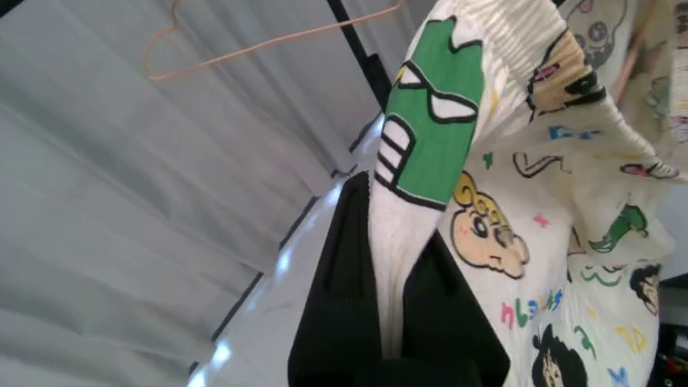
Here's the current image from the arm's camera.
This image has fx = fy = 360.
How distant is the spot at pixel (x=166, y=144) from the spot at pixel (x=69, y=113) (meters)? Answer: 0.257 meters
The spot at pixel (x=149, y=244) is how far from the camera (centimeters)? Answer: 115.6 centimeters
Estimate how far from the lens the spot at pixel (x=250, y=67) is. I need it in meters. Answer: 1.185 meters
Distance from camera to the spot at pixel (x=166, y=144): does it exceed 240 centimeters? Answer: no
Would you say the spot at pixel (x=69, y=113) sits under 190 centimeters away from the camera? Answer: yes
